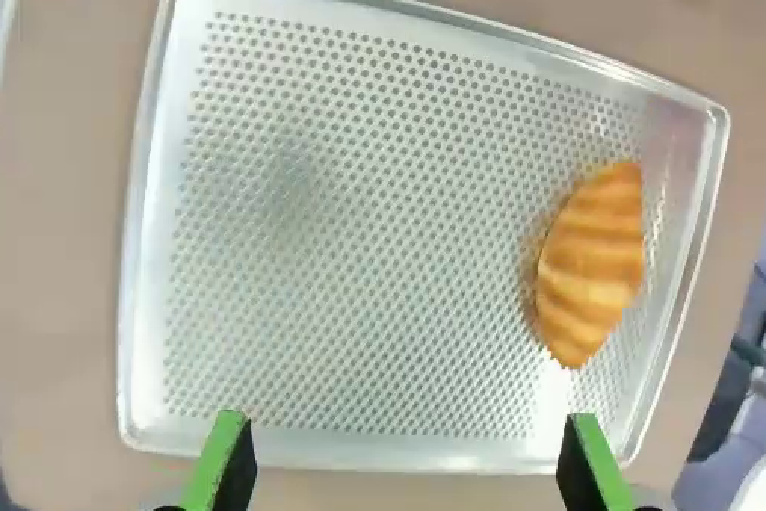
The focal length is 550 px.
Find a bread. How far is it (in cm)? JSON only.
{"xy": [591, 259], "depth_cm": 33.0}
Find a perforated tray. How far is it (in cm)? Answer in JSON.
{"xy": [355, 157], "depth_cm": 32.6}
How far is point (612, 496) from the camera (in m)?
0.103
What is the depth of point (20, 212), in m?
0.287
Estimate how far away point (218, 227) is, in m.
0.318
